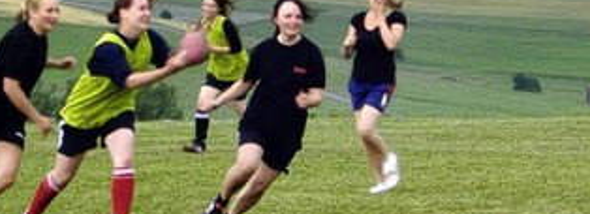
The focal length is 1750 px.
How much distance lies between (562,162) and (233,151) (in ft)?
15.3

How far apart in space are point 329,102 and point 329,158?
49.9 m

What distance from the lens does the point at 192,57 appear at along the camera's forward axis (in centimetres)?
1313

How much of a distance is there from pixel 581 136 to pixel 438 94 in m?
48.0

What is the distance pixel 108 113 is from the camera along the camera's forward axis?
1480 centimetres

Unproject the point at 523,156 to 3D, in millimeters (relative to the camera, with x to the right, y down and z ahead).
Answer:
(3227, 703, 24694)

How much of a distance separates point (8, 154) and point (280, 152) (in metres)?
2.34

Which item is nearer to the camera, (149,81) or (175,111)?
(149,81)

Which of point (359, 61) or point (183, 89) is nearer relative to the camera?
point (359, 61)

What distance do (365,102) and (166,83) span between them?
45722 millimetres

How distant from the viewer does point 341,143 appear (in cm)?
2693

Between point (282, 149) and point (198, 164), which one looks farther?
point (198, 164)

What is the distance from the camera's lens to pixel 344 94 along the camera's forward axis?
7711 cm

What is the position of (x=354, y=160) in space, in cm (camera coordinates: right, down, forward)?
(80, 72, 2370)

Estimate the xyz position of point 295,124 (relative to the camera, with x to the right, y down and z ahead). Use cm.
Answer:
(1, 16, 1539)

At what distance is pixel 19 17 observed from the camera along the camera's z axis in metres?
15.1

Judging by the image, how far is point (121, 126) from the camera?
14.8m

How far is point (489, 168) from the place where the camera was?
74.6ft

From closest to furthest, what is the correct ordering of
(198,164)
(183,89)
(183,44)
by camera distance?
(183,44)
(198,164)
(183,89)

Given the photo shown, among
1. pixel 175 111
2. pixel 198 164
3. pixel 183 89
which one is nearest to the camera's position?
pixel 198 164

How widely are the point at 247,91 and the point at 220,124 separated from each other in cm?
1619

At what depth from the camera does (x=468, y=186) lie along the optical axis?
66.9 feet

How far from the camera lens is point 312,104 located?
49.4 feet
